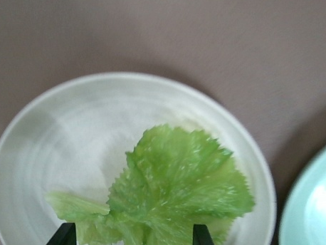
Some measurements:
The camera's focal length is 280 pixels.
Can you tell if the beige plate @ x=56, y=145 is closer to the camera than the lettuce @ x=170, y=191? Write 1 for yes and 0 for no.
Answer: 0
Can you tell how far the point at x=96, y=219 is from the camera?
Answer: ~20.7 cm.
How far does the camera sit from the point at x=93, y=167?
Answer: ~22.4 cm.
